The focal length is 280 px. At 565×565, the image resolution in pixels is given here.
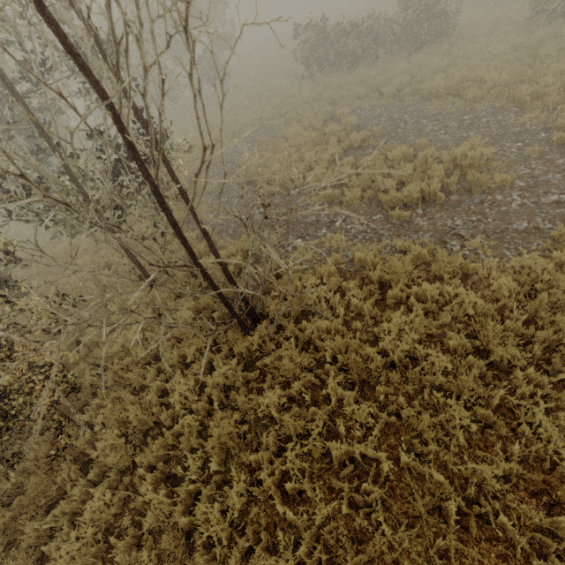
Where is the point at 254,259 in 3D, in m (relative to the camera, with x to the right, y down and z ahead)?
(-0.78, -0.63, 7.92)

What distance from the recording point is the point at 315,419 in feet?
14.3

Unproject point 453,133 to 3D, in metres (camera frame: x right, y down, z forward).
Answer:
(5.95, -5.18, 9.84)

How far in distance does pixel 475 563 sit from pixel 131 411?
510cm

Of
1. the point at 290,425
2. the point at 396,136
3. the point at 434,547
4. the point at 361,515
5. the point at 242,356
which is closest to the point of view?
the point at 434,547

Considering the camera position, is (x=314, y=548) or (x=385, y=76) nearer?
(x=314, y=548)

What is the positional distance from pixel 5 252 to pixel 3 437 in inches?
133

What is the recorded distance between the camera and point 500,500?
330 cm

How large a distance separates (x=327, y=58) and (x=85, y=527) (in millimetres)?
26327

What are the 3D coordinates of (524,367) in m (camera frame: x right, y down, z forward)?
(3.52, 1.24, 4.10)

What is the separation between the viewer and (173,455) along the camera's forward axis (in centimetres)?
465

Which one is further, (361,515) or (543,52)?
(543,52)

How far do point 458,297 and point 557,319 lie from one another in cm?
124

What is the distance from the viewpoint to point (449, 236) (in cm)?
648

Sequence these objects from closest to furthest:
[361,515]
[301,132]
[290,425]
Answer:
[361,515] < [290,425] < [301,132]

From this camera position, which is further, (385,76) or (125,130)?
(385,76)

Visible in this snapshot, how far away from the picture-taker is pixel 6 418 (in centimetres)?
437

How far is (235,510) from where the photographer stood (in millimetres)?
3715

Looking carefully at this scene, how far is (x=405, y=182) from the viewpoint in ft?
27.8

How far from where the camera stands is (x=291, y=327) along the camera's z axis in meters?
5.54

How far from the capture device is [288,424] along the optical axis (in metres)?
4.19

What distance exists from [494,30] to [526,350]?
2087 centimetres

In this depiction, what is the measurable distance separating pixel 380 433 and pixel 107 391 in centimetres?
528
